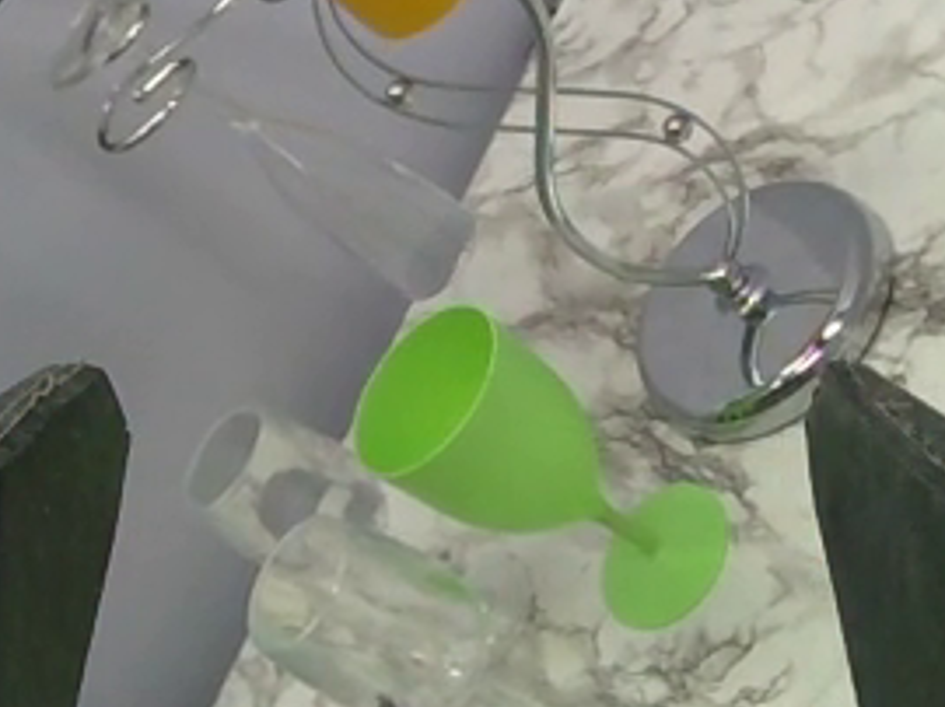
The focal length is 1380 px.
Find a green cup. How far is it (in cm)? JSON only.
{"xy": [474, 425], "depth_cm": 54.4}
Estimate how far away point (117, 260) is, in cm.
88.7
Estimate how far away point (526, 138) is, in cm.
98.6
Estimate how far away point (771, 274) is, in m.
0.689
